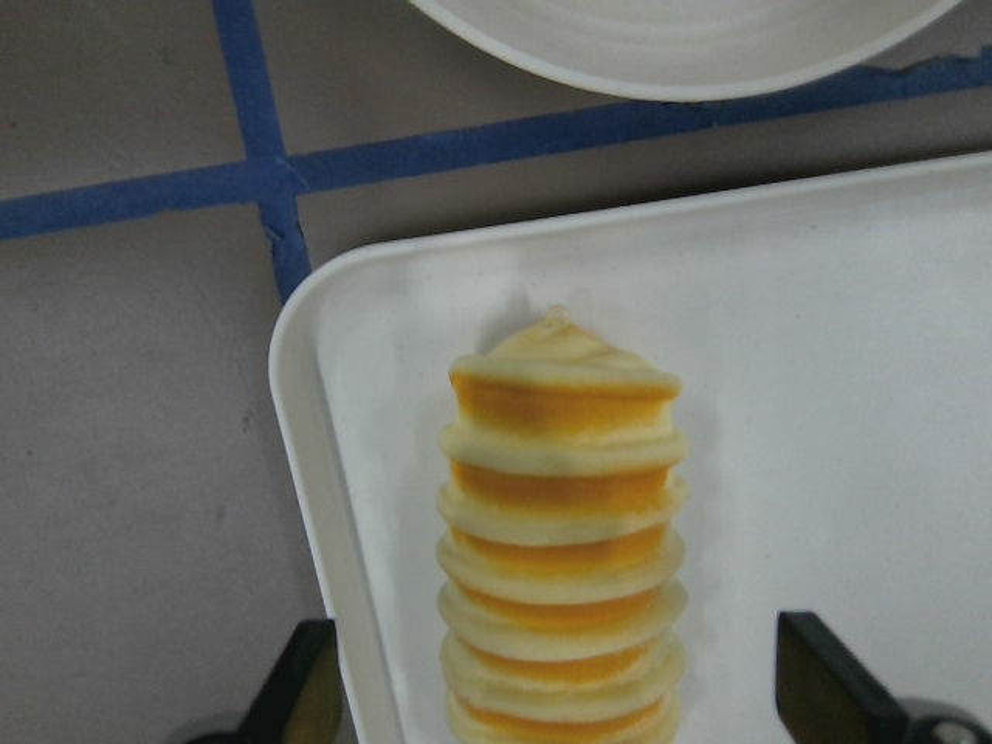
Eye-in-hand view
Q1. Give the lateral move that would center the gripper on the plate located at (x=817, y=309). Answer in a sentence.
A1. Laterally, the plate located at (x=817, y=309) lies away from the gripper tips by 76 mm right.

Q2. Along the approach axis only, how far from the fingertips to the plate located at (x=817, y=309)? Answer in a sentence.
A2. Projected onto the approach axis, the distance from the fingertips to the plate located at (x=817, y=309) comes to 47 mm.

